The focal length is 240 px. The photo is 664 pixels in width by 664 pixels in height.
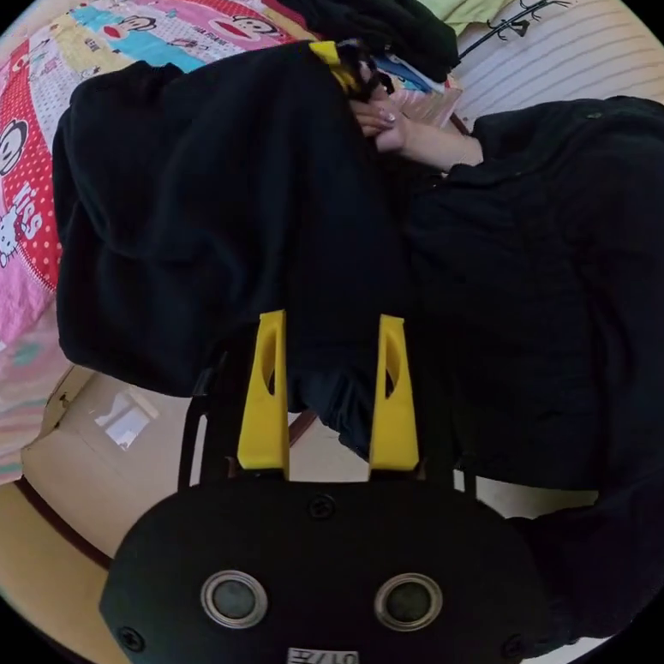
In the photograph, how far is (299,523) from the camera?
0.04m

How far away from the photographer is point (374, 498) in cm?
4.9

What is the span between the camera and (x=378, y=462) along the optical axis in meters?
0.06

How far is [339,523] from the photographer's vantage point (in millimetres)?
45

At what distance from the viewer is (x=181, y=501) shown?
45mm
